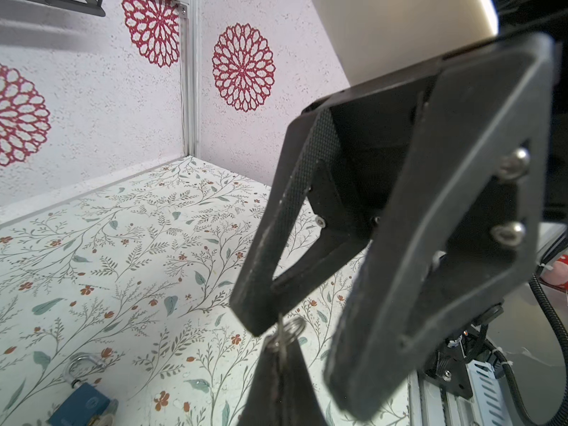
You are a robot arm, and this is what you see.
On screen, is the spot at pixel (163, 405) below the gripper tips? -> Yes.
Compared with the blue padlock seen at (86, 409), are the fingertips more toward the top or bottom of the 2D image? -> The fingertips are nearer the top of the 2D image than the blue padlock seen at (86, 409).
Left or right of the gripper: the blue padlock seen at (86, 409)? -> Left, I think.
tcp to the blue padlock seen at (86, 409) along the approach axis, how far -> It's 7.3 centimeters.
